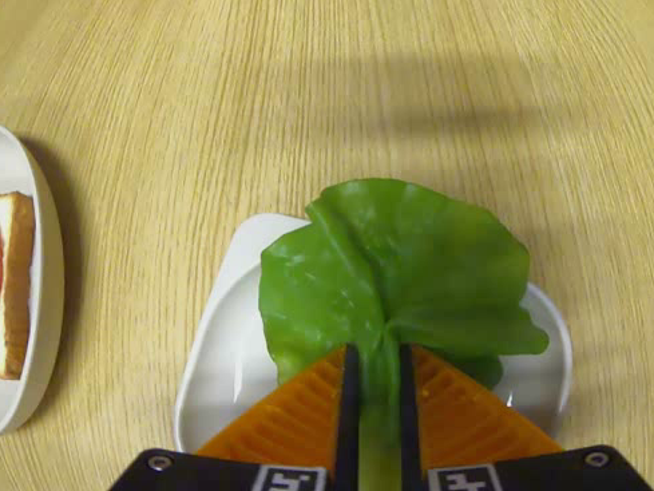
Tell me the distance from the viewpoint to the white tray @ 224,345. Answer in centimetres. 17.8 cm
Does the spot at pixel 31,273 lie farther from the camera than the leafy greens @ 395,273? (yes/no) Yes
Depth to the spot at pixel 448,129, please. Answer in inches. 7.7 in
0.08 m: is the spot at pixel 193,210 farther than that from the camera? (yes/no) Yes
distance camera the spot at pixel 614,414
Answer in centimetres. 14.7 cm
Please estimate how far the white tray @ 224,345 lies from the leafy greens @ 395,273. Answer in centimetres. 8.1 cm
